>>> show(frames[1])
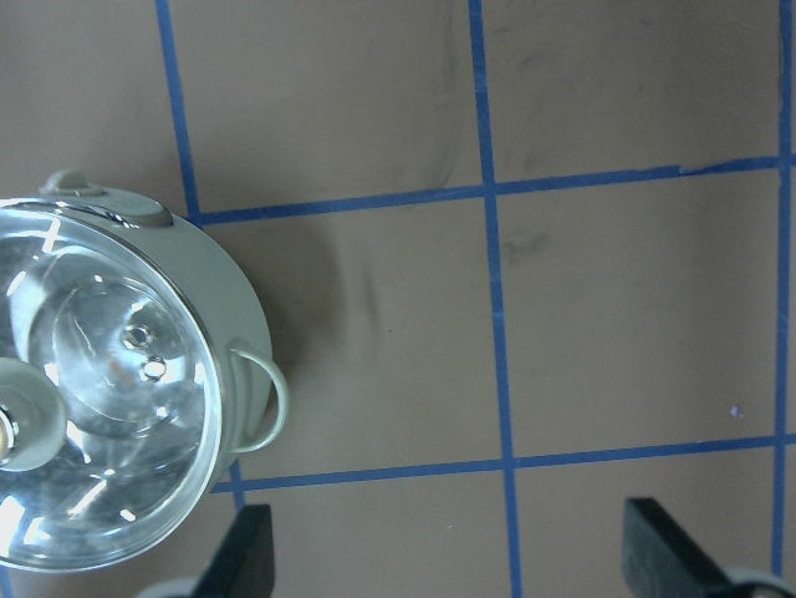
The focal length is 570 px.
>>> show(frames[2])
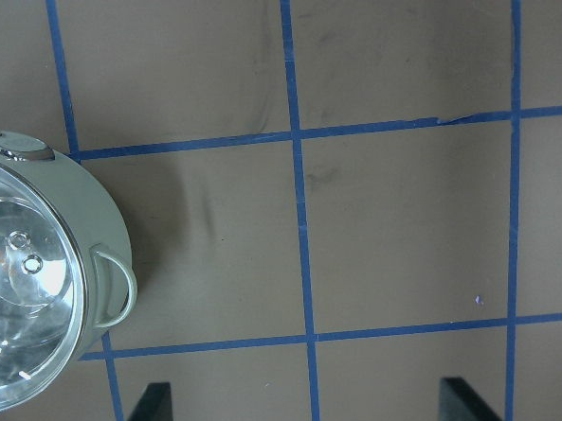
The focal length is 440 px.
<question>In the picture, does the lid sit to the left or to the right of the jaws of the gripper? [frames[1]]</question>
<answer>left</answer>
